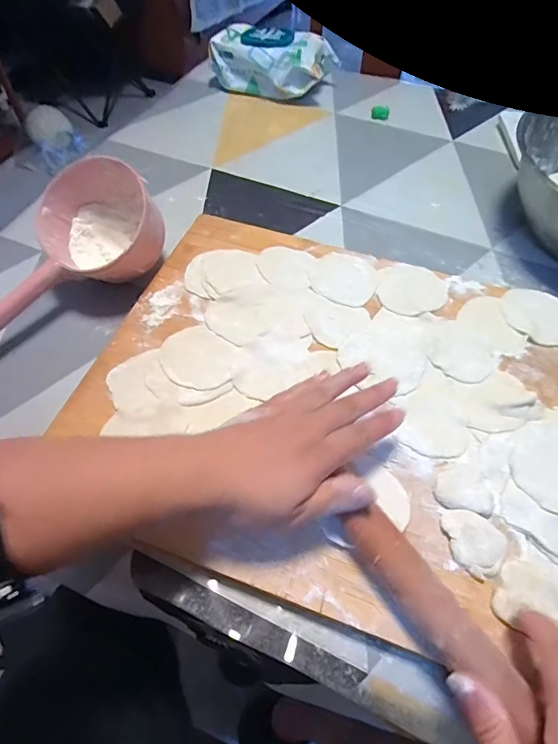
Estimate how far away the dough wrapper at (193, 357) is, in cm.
40.3
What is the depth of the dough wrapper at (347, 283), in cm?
46.1
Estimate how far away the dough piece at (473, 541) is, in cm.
31.9
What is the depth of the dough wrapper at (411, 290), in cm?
45.2
